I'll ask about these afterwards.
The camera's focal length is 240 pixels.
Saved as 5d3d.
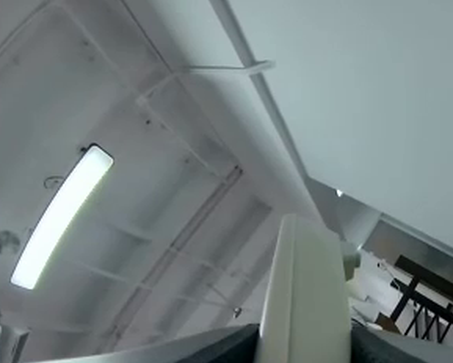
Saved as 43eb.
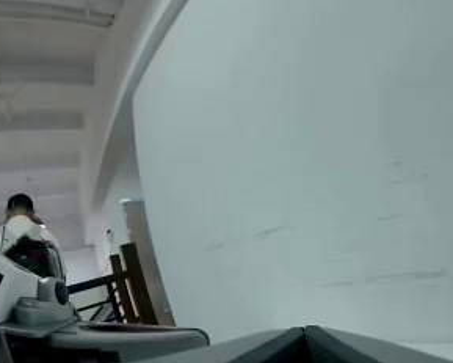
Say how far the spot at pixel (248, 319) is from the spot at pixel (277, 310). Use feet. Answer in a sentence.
From the spot at pixel (248, 319) to the spot at pixel (277, 310) it is 0.6 ft.
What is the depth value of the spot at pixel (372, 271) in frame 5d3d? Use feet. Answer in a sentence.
The spot at pixel (372, 271) in frame 5d3d appears at a camera distance of 14.9 ft.
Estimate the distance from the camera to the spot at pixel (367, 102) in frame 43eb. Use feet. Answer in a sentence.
The image puts the spot at pixel (367, 102) in frame 43eb at a depth of 1.3 ft.
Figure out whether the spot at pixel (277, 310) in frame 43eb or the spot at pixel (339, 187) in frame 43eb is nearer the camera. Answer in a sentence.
In the depth comparison of the spot at pixel (339, 187) in frame 43eb and the spot at pixel (277, 310) in frame 43eb, the closer one is the spot at pixel (339, 187) in frame 43eb.
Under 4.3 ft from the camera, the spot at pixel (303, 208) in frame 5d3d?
No
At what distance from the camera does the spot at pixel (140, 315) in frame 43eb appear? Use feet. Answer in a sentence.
The depth of the spot at pixel (140, 315) in frame 43eb is 7.8 ft.
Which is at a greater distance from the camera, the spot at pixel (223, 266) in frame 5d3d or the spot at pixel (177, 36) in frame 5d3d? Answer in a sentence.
Between the spot at pixel (223, 266) in frame 5d3d and the spot at pixel (177, 36) in frame 5d3d, the object deeper in the scene is the spot at pixel (223, 266) in frame 5d3d.
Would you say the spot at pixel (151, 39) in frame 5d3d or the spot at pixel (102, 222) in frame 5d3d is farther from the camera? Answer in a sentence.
Of the spot at pixel (151, 39) in frame 5d3d and the spot at pixel (102, 222) in frame 5d3d, the more remote from the camera is the spot at pixel (102, 222) in frame 5d3d.
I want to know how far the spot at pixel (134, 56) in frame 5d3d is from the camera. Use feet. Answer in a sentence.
The distance from the camera to the spot at pixel (134, 56) in frame 5d3d is 6.6 ft.
